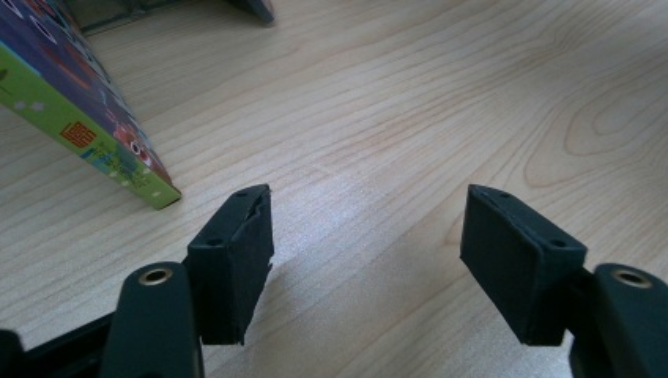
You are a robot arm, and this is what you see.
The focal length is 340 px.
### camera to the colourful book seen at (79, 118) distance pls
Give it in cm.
About 8.5 centimeters from the camera.

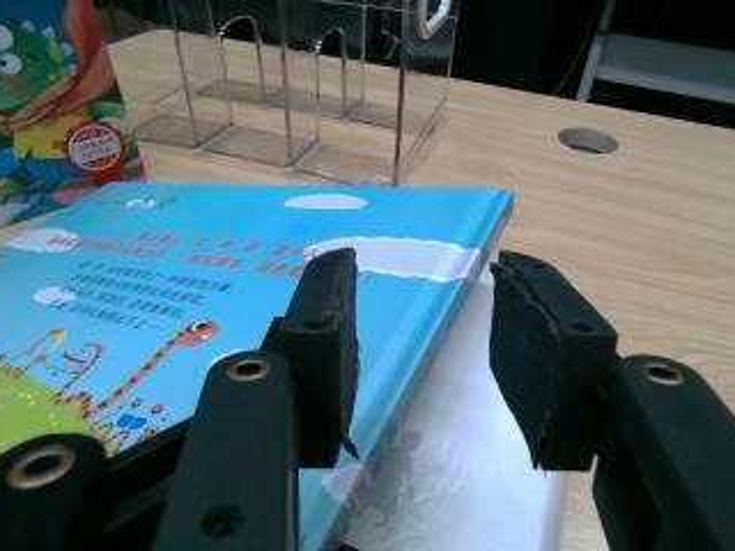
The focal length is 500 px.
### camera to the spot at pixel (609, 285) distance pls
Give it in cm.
About 27.5 centimeters from the camera.

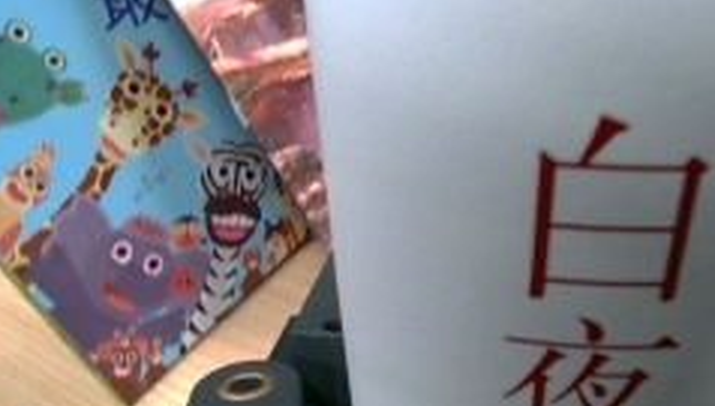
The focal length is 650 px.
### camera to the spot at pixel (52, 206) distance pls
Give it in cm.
About 27.6 centimeters from the camera.

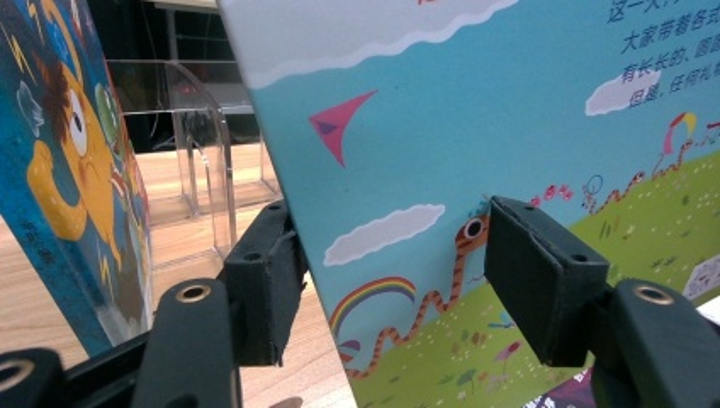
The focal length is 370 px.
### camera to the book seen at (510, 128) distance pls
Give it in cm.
About 9.1 centimeters from the camera.

